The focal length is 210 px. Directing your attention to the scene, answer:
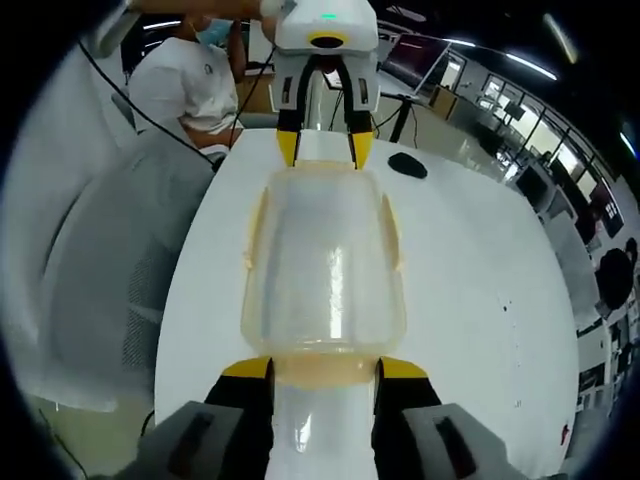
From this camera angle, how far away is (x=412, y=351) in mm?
244

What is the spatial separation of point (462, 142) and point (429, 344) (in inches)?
157.86

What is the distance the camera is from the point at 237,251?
0.29 meters

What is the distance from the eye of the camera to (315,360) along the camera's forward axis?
0.11 m

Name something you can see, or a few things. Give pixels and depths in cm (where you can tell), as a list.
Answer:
- black mouse (408, 165): 44.1 cm
- chair (100, 290)

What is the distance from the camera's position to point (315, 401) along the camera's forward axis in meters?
0.20

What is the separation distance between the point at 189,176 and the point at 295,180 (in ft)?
0.95

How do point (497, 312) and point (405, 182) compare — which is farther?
point (405, 182)

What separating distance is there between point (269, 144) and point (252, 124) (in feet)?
1.98

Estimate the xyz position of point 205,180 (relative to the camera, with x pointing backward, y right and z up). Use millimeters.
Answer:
(-379, -246, 157)

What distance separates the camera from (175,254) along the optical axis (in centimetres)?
30.0

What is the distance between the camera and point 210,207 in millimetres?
327

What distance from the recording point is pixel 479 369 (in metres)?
0.23

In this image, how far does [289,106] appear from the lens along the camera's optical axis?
0.533 feet

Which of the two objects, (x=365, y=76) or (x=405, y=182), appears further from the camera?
(x=405, y=182)

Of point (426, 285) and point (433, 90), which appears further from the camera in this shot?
point (433, 90)

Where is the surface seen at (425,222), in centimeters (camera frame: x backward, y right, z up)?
(-37.1, 20.2, 6.2)

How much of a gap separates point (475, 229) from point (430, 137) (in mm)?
2915
